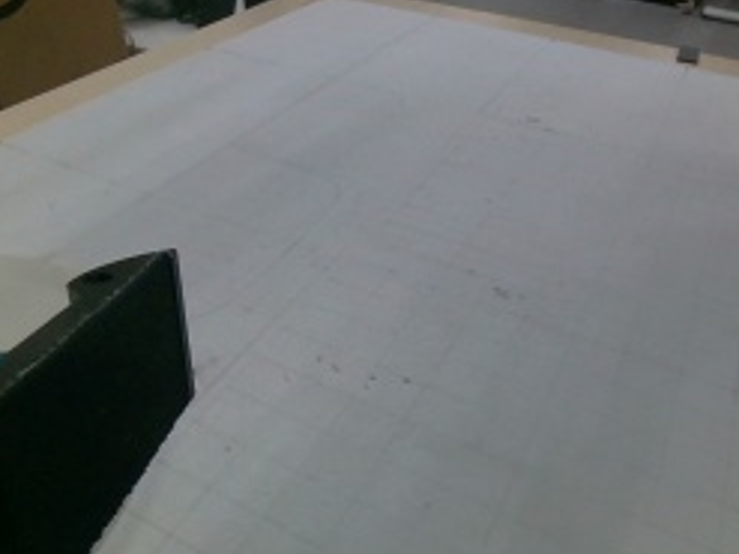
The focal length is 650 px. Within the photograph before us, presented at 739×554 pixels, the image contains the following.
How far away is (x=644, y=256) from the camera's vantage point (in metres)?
0.351

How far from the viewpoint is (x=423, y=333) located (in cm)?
30.1

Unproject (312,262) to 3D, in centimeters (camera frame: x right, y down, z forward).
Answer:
(-2.9, -0.8, 34.4)

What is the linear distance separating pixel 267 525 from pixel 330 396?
59 millimetres

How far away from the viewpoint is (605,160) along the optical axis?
441 millimetres

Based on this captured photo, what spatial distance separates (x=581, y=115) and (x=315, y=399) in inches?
13.84

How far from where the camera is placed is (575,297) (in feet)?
1.057

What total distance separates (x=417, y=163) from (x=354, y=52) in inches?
8.73

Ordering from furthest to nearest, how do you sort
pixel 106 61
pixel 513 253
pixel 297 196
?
pixel 106 61 > pixel 297 196 > pixel 513 253

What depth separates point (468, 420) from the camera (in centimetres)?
26.1

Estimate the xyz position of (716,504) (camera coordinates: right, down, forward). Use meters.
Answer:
(0.127, 0.083, 0.229)

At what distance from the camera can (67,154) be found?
0.429 meters

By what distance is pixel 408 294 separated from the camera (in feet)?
1.058

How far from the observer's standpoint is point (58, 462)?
7.1cm

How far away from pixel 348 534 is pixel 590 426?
10.5 cm

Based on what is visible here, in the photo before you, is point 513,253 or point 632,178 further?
point 632,178

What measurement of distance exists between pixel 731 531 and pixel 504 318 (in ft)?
0.423

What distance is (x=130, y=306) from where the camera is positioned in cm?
8.5

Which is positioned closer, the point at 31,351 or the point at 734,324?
the point at 31,351

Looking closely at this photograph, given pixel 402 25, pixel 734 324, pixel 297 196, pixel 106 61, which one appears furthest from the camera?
pixel 106 61

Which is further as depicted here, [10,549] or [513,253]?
[513,253]

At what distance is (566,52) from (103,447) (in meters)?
0.644

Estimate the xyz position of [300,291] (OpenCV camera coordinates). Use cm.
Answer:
(-3.3, 0.7, 32.3)
